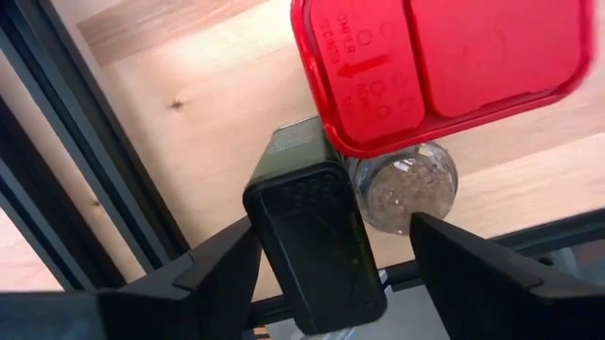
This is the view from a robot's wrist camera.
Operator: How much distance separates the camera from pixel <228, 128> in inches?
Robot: Somewhere near 6.5 in.
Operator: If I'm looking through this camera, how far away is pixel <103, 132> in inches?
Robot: I'd say 6.2 in.
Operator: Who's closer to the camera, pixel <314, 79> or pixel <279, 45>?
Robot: That would be pixel <314, 79>.
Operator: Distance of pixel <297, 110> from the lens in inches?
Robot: 6.3 in or so.
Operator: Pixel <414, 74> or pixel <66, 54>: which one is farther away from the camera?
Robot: I think pixel <66, 54>.
